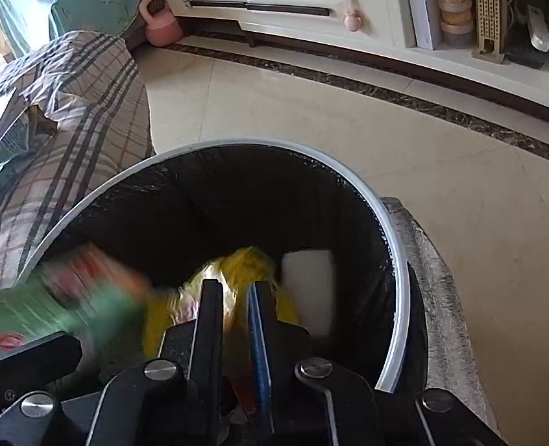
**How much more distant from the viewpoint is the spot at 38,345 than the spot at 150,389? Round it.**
2 inches

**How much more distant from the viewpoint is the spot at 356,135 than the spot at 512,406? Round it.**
18 inches

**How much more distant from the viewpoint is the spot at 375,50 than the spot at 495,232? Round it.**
13 inches

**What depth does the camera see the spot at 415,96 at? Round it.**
38 inches

